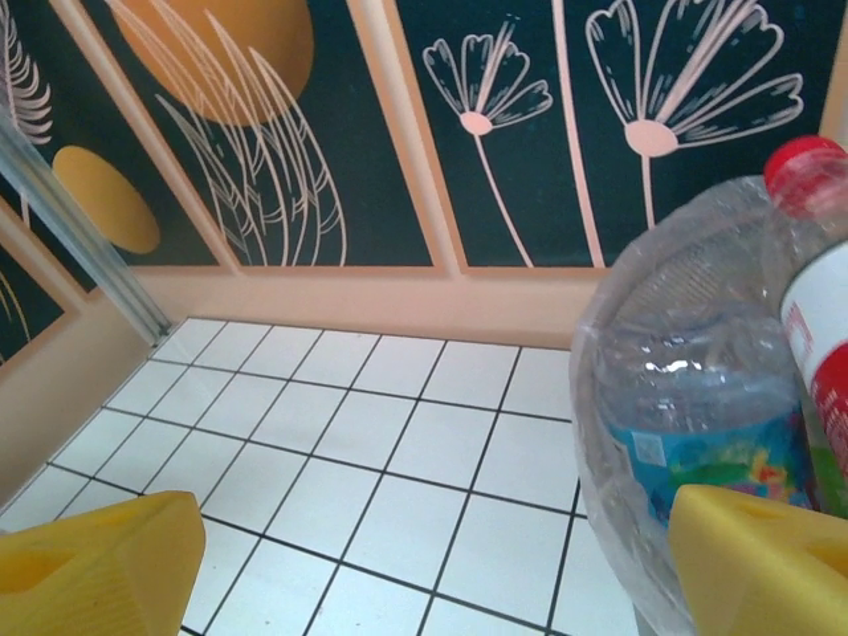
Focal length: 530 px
How far must I push the gripper forward so the fingertips line up with the red-capped bottle seen at <802, 166>? No need to be exact.
=> 7 in
how do i move the hand so it points straight at the red-capped bottle seen at <802, 166>, left/right and up/down
No need to be exact.
=> right 7 in; up 1 in
Which way is the blue-labelled bottle seen at <689, 451> from the fingertips, left or right, and how far? No need to be exact.
=> right 4 in
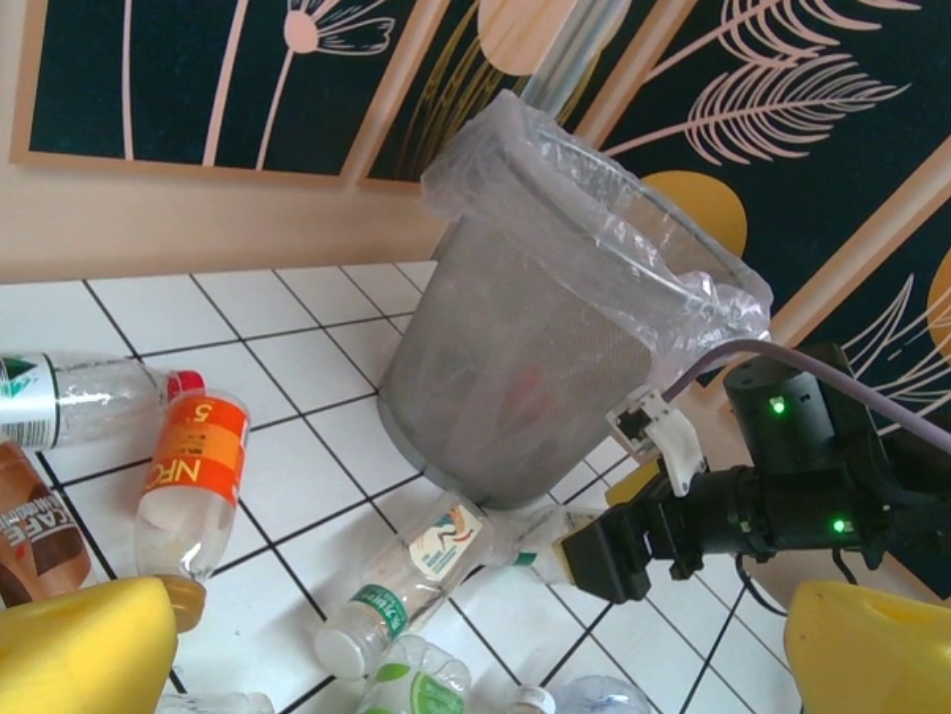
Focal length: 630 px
How far must I push the gripper forward so the fingertips line up with the orange-labelled bottle seen at <191, 473>? No need to be exact.
=> 10 in
Which way is the orange-labelled bottle seen at <191, 473> from the fingertips, left or right, and how far? No need to be exact.
=> left 7 in
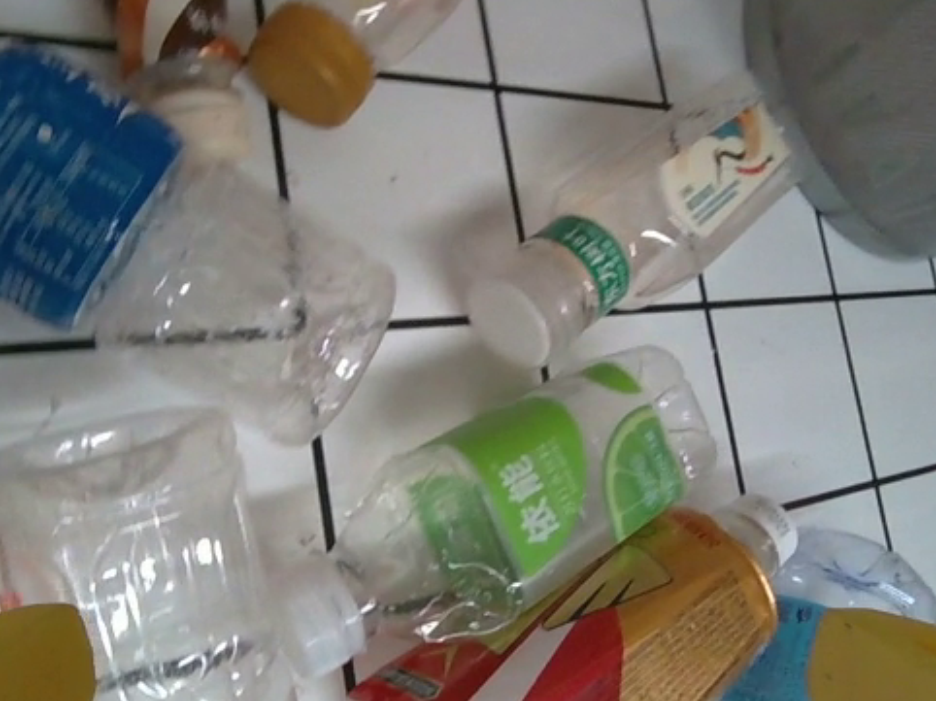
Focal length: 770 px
How far must I push the gripper forward so the fingertips line up with the blue-label bottle seen at <35, 185>? No need to be exact.
=> 4 in
Which way is the blue-label bottle seen at <35, 185> from the fingertips, left or right, and how far? No need to be exact.
=> left 4 in
